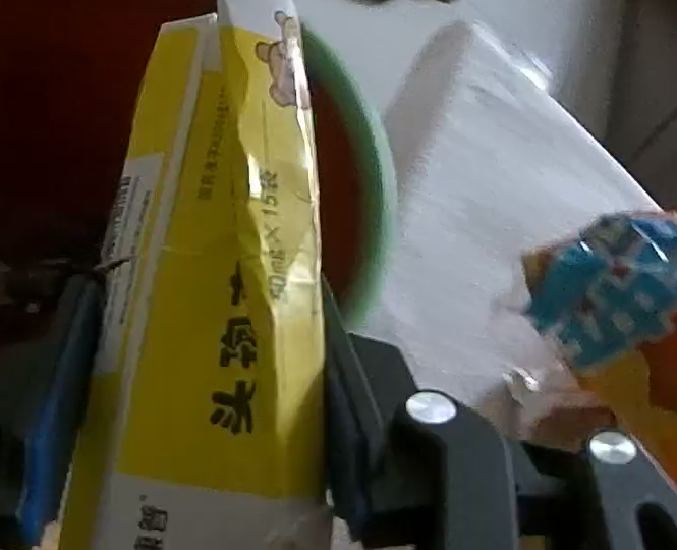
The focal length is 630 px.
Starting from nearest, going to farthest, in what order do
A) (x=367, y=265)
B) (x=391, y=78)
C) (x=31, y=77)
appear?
1. (x=367, y=265)
2. (x=31, y=77)
3. (x=391, y=78)

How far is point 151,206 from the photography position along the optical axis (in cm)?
9.9

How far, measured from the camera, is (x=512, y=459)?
3.36 inches

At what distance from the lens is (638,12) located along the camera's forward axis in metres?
1.675

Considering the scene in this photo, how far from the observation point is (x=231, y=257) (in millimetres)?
94

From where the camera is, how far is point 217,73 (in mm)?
105

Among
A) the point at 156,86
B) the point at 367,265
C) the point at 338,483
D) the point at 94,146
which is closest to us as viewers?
the point at 338,483

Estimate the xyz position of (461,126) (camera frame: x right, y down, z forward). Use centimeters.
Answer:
(8.0, -9.1, 38.9)

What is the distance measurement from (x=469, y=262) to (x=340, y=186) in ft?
0.308

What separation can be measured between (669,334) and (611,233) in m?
0.029

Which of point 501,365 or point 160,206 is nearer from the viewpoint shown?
point 160,206

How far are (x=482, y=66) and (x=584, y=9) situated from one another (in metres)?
1.556

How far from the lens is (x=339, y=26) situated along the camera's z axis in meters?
1.066

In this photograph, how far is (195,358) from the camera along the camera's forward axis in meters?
0.090

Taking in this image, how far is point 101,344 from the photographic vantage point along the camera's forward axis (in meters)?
0.096

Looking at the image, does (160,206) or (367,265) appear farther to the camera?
(367,265)

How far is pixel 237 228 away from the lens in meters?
0.096

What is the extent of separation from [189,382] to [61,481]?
0.024 meters

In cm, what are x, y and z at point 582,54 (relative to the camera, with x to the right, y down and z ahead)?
(68.4, -54.6, 153.6)

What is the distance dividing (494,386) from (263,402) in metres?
0.258

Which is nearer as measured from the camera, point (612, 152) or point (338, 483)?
point (338, 483)

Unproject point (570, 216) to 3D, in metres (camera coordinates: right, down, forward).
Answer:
(0.163, -0.033, 0.418)
